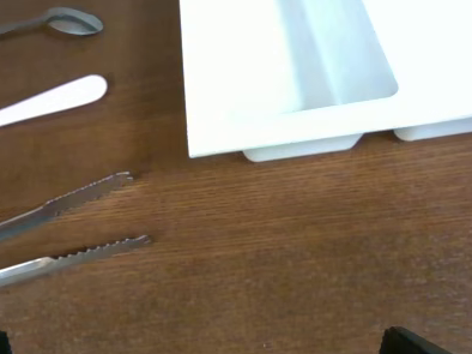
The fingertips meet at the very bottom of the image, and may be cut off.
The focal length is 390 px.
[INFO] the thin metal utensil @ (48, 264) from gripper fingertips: 13 cm
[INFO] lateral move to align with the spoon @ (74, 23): 9 cm left
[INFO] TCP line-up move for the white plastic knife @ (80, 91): 8 cm left / 3 cm up
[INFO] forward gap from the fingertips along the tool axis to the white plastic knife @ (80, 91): 19 cm
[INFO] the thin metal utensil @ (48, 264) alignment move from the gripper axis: 8 cm left / 4 cm down
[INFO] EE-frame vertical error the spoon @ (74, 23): 7 cm up
